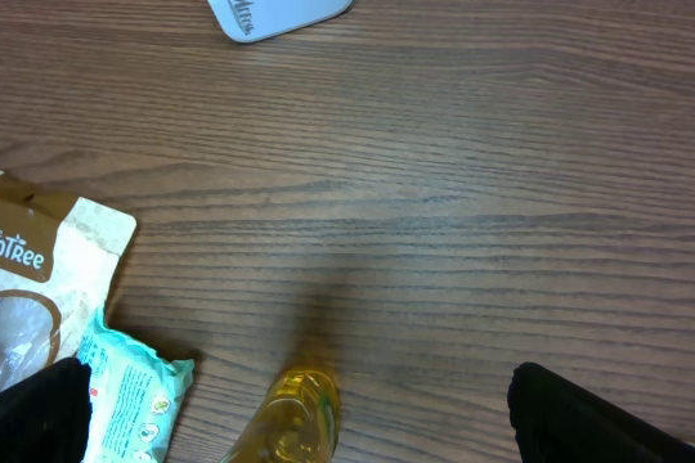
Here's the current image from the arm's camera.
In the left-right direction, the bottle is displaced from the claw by 9 millimetres to the left.
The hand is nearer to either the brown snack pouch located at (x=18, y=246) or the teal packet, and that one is the teal packet.
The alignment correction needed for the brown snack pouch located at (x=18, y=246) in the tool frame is 197 millimetres to the left and 54 millimetres down.
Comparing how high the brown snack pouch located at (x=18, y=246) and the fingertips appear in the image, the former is higher.
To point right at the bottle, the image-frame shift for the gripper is down.
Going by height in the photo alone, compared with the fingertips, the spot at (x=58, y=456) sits lower.
